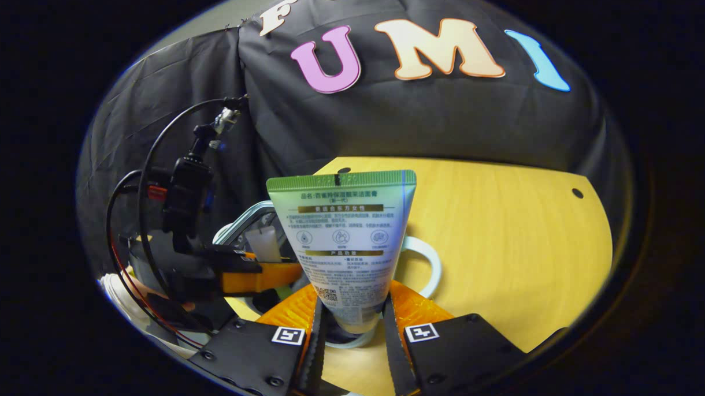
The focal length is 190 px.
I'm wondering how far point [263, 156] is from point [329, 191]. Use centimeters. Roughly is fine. About 105 cm.
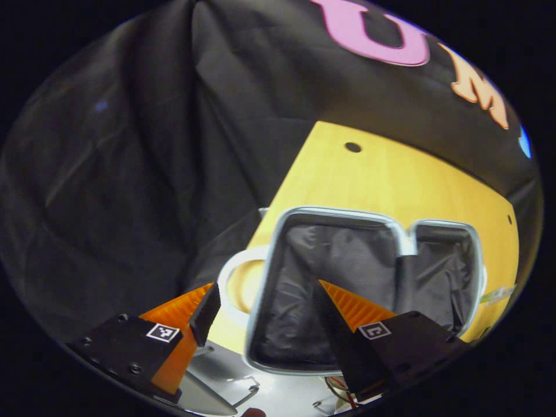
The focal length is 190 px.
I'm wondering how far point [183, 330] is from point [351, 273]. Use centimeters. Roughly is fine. About 26 cm.
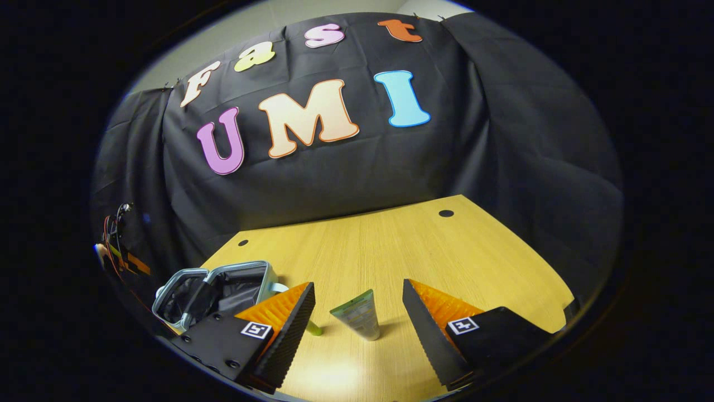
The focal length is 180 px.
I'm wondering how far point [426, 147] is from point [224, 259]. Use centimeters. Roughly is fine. About 99 cm.
